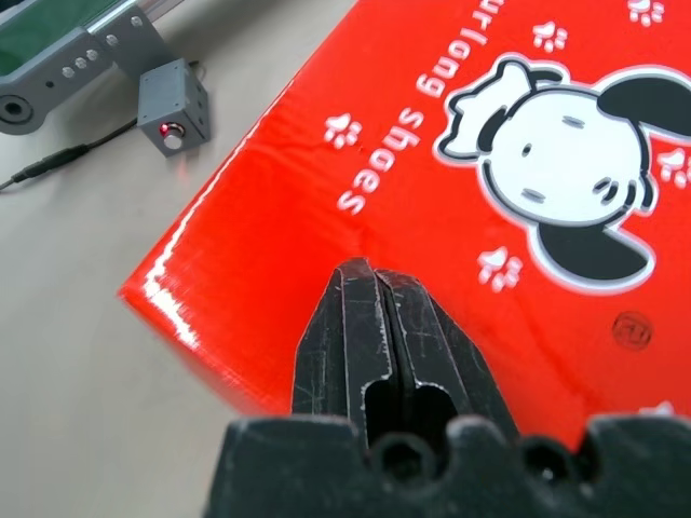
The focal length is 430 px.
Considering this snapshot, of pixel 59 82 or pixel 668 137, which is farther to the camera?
pixel 59 82

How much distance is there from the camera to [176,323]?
10.7cm

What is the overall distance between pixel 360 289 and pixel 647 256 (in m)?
0.080

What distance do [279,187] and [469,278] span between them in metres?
0.058

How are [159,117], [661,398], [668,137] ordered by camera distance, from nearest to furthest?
[661,398]
[668,137]
[159,117]

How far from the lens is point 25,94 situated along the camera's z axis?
291 mm

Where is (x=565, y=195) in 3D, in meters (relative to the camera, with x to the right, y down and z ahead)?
(0.061, -0.016, 0.116)

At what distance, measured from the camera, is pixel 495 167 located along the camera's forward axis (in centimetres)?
12.1

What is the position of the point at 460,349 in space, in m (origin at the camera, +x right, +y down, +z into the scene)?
(0.019, 0.015, 0.069)

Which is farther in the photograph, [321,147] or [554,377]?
[321,147]

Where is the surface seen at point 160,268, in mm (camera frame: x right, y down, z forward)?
(-48, 3, 113)

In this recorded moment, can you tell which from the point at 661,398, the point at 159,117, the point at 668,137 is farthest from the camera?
the point at 159,117

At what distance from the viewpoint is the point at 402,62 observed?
13.5 cm

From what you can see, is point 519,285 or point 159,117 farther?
point 159,117

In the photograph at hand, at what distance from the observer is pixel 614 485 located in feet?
0.141

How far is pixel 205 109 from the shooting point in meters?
0.321

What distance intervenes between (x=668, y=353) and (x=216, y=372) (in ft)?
0.354

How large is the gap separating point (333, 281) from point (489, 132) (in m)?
0.069

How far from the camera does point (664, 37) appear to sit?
14.2 cm

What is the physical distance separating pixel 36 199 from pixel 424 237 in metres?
0.333

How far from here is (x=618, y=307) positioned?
0.104m

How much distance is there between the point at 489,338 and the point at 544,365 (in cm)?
1.4

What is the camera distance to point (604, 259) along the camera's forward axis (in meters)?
0.110
